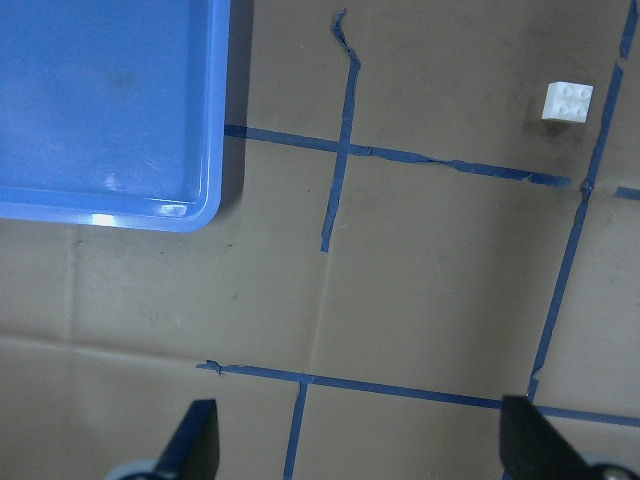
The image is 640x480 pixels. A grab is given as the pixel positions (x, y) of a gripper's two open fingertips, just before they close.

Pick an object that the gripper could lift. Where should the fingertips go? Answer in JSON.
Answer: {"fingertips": [[533, 98], [590, 108]]}

